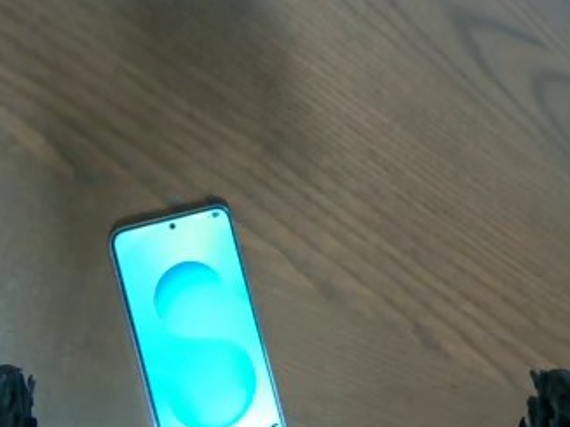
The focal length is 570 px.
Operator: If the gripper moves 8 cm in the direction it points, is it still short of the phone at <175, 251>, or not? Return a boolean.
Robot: true
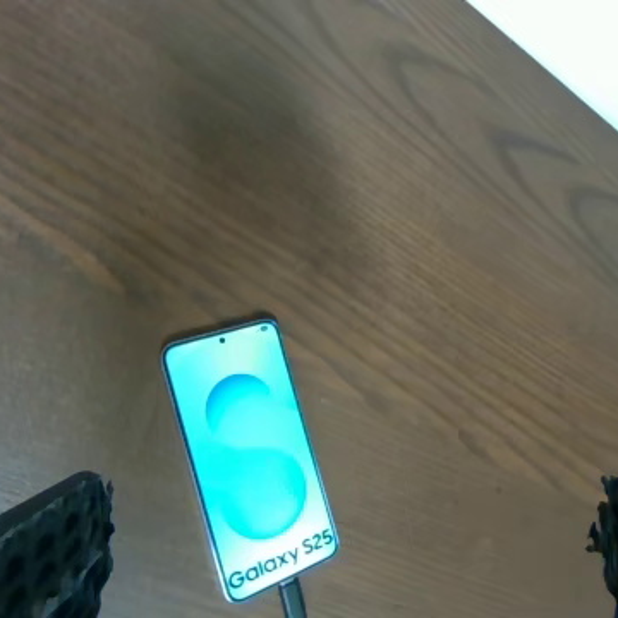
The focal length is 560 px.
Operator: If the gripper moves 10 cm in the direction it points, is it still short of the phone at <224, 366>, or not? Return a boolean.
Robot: true
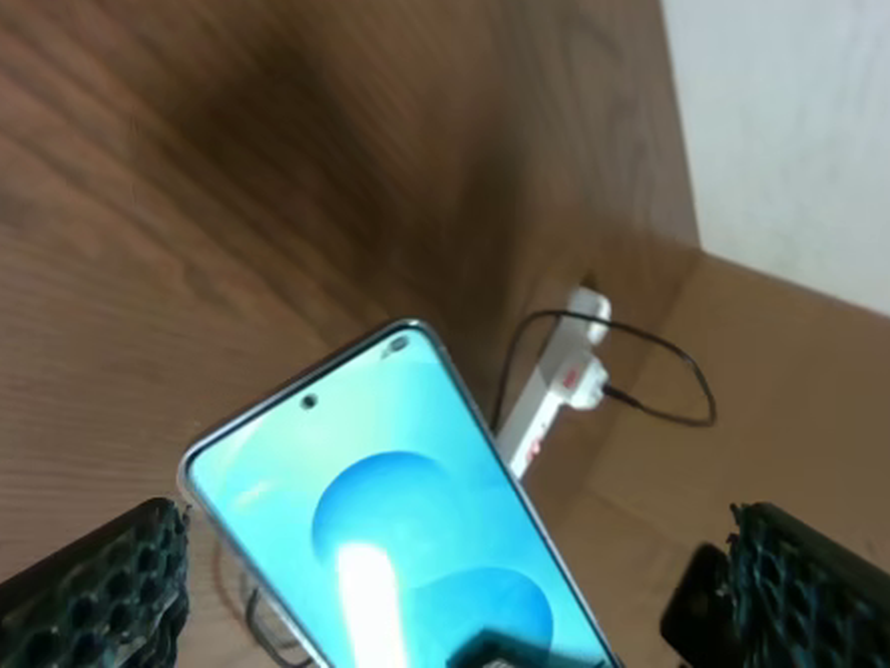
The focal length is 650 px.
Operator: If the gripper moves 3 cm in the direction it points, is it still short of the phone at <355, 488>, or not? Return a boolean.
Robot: true
